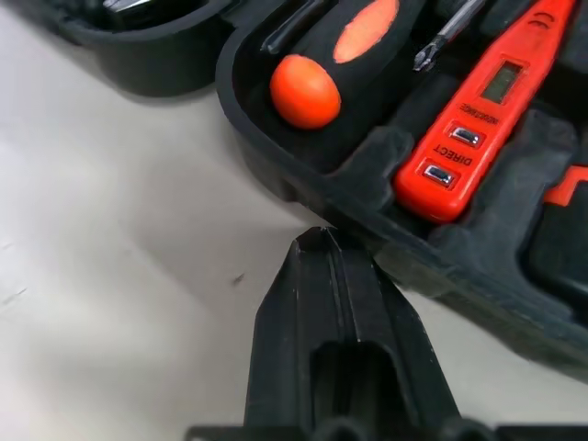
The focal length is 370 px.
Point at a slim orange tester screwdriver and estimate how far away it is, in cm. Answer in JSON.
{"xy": [478, 120], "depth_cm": 9.3}
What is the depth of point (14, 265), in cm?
9.6
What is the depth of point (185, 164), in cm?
10.8
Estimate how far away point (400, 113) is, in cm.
10.2
